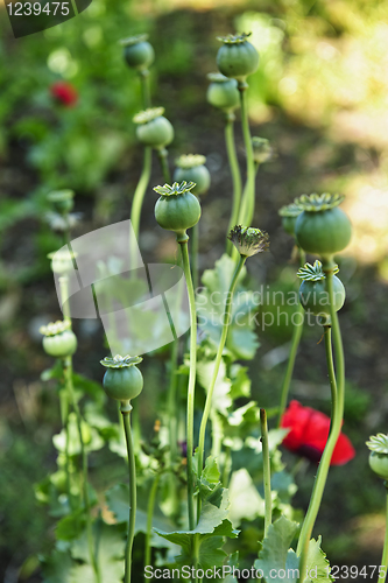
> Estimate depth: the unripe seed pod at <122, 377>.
753 mm
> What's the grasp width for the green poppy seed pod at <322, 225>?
46 mm
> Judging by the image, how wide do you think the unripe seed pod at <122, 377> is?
34 mm
